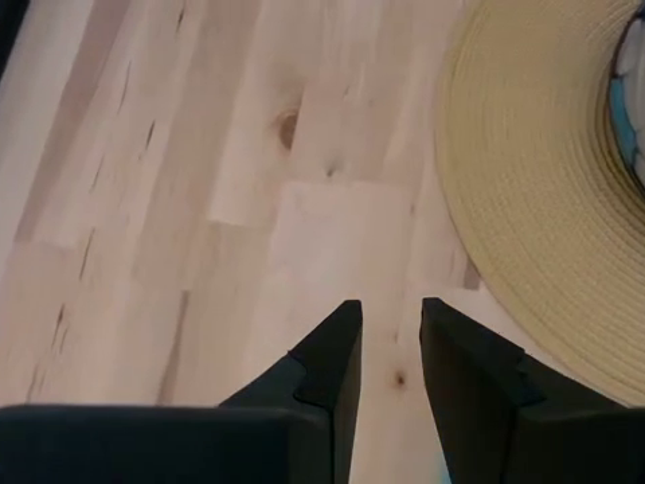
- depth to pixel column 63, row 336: 11.2 inches
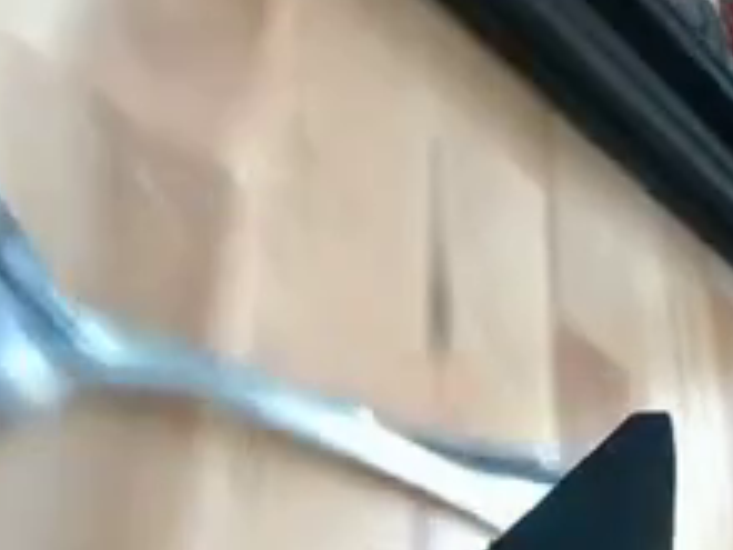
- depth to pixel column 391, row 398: 8.4 inches
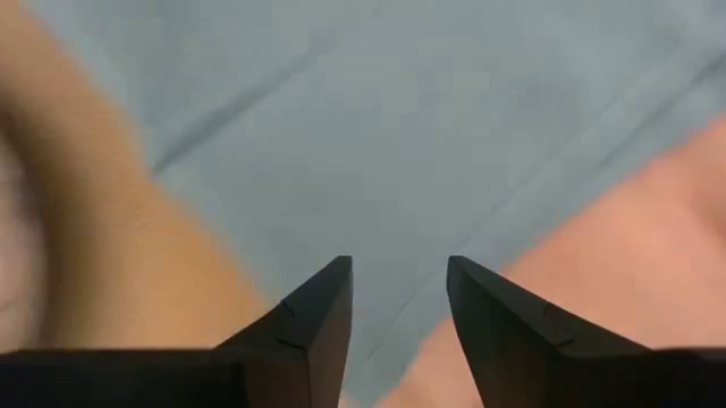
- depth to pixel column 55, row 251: 6.4 inches
